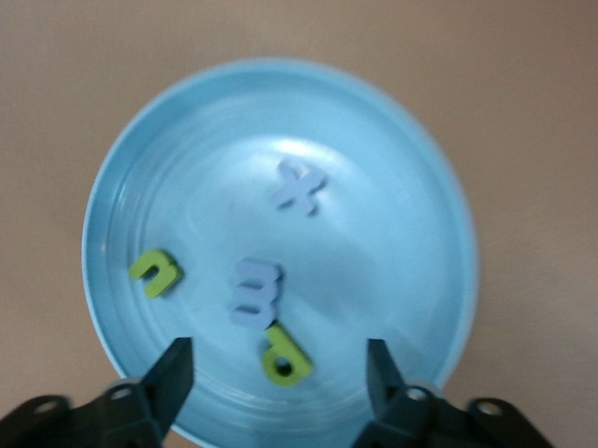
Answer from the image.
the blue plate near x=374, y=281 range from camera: 7 inches
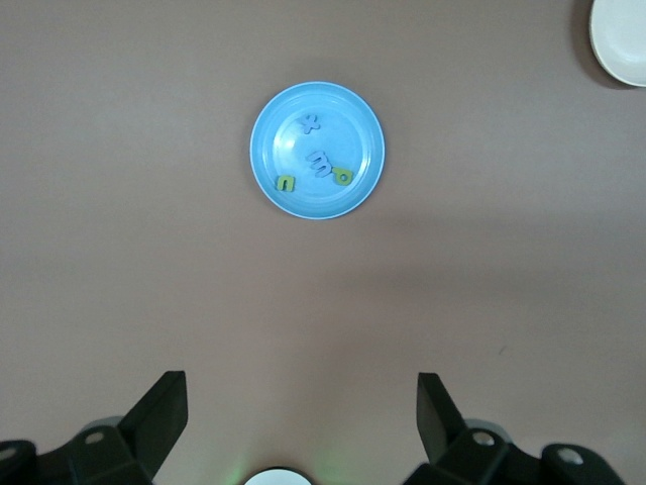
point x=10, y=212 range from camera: 23 inches
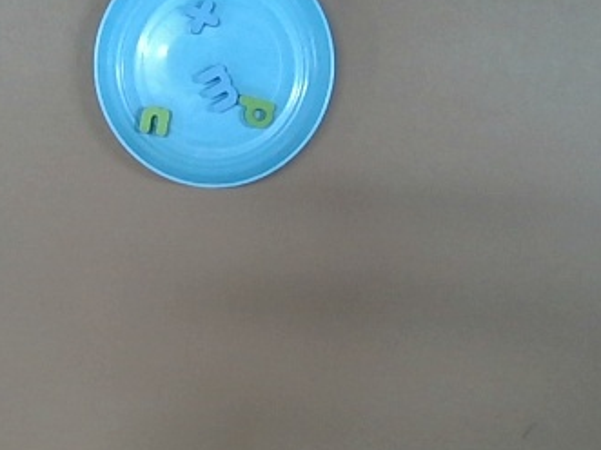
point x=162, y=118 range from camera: 23 inches
